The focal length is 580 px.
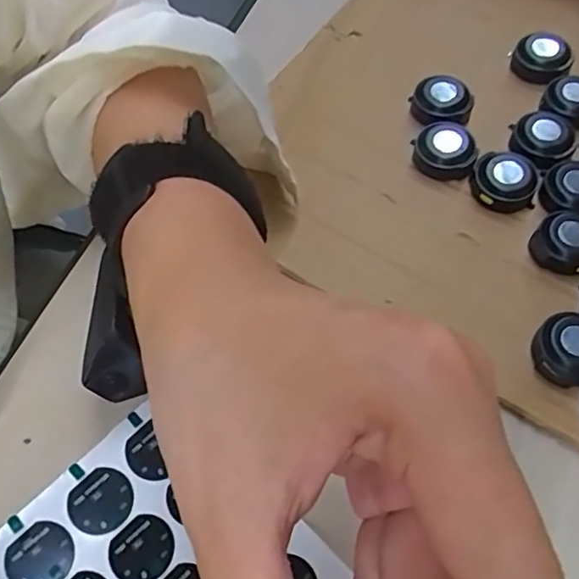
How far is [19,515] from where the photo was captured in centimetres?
22.3

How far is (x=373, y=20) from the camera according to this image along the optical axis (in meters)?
0.490

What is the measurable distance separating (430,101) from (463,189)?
0.178 ft

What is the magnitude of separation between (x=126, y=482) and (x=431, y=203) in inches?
7.49

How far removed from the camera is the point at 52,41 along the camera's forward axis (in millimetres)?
247

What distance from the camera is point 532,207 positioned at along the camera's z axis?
28.4 cm

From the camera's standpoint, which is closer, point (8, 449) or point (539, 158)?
point (8, 449)

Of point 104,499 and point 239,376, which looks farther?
point 104,499

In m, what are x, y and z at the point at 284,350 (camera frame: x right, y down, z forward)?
(-0.001, 0.013, 0.124)

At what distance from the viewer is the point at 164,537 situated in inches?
8.77

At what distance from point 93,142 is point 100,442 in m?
0.122

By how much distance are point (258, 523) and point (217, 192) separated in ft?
0.357

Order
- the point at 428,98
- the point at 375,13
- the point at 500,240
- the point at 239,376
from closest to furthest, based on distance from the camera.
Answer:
the point at 239,376, the point at 500,240, the point at 428,98, the point at 375,13

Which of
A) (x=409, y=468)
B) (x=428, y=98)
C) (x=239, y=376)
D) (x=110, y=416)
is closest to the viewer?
(x=409, y=468)

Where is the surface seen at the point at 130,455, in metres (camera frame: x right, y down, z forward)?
(-0.064, 0.067, 0.234)

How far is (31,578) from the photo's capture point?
0.216 meters

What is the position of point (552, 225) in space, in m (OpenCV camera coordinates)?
(0.119, -0.029, 0.262)

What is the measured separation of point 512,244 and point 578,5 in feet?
0.623

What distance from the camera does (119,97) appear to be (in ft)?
0.769

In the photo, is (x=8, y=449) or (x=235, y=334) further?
(x=8, y=449)

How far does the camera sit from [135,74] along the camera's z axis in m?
0.231

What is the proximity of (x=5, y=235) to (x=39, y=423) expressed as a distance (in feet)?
0.326

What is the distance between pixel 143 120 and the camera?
0.235m
